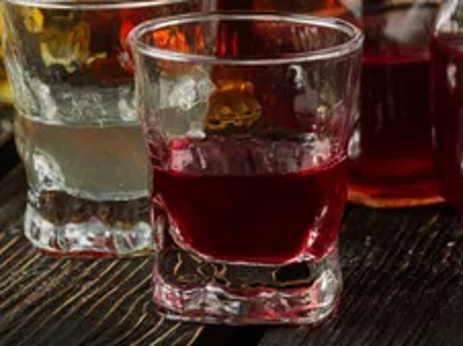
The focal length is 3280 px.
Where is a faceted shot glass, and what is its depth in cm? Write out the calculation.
Pixel: (246, 162)
Endpoints: (246, 322), (250, 15)
Apparent span = sqrt((250 - 246)^2 + (322 - 15)^2) = 307 px
Real span ≈ 6.8 cm
Distance = focal length * real span / apparent span = 3280 * 6.8 / 307 = 72.7 cm
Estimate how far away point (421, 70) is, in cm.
79.1
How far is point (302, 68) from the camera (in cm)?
71.8
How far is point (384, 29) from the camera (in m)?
0.801
